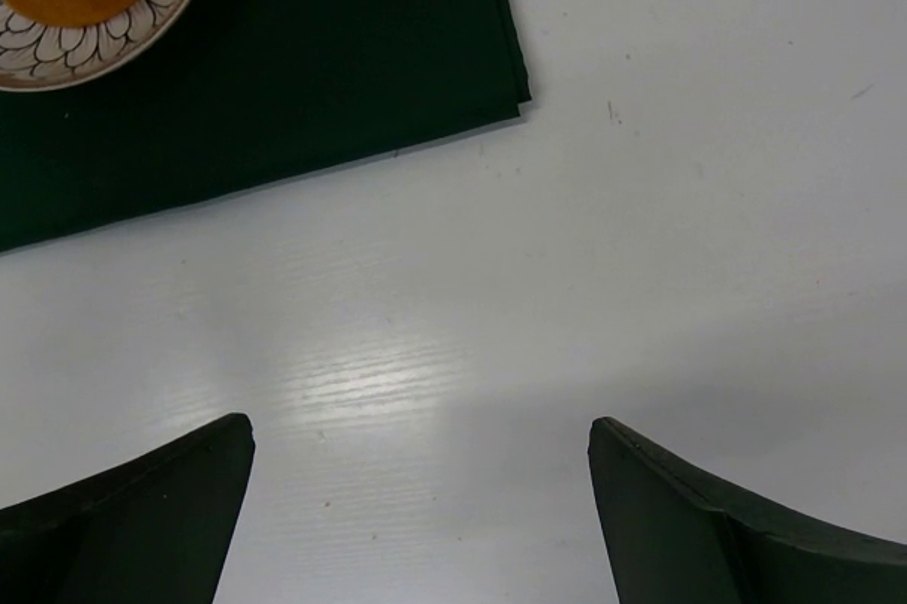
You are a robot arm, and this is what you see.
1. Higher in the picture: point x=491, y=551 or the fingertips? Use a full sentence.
The fingertips are higher in the picture.
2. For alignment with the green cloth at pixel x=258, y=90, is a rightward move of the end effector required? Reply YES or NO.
NO
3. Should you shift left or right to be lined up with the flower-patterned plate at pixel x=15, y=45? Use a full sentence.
To line up with the flower-patterned plate, the gripper must shift left.
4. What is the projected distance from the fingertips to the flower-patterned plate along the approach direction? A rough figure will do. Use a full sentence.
For the fingertips to be even with the flower-patterned plate, the arm must advance 27 centimeters.
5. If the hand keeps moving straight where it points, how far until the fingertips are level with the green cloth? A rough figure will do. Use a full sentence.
The gripper's remaining advance to be level with the green cloth is 24 centimeters.
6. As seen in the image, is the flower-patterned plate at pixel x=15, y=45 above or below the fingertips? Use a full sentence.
The flower-patterned plate at pixel x=15, y=45 appears above the fingertips in the image.
